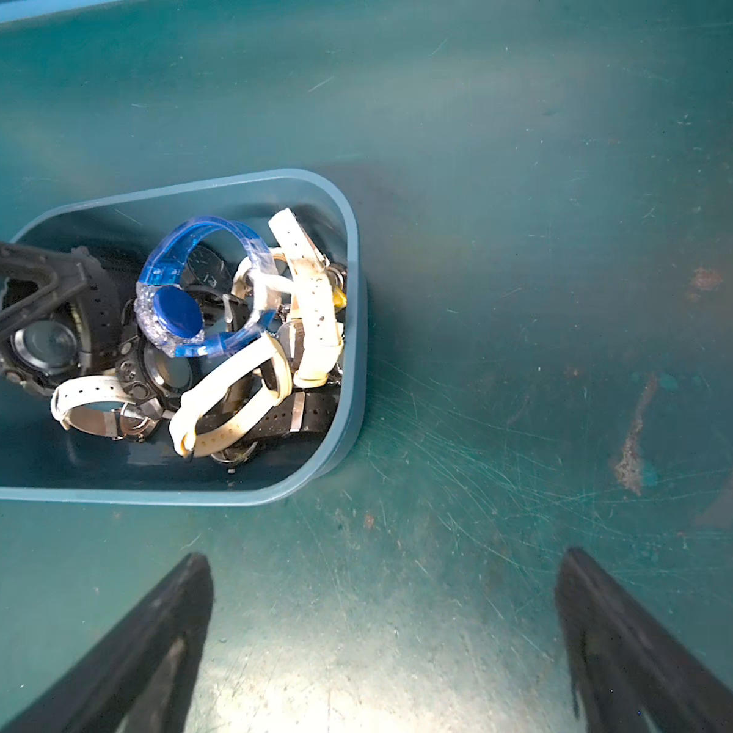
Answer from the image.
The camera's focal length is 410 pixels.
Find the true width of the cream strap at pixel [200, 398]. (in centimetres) Somewhere near 3.6 centimetres.
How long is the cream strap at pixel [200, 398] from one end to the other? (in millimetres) Approximately 74 millimetres.
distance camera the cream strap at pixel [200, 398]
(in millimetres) Approximately 214 millimetres.
